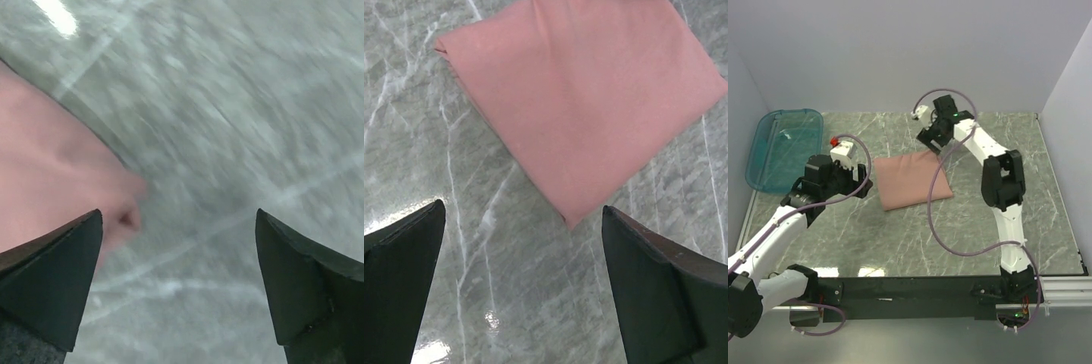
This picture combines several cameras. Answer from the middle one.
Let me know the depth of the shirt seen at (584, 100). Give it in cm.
32.3 centimeters
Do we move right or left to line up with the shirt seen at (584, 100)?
right
